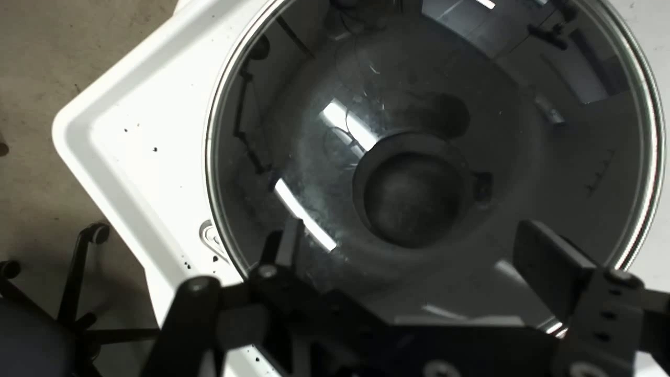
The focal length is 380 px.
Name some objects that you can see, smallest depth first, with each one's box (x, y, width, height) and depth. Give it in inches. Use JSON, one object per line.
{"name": "white plastic tray", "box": [53, 0, 617, 323], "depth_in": 14.3}
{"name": "black office chair", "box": [0, 223, 160, 154], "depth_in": 36.7}

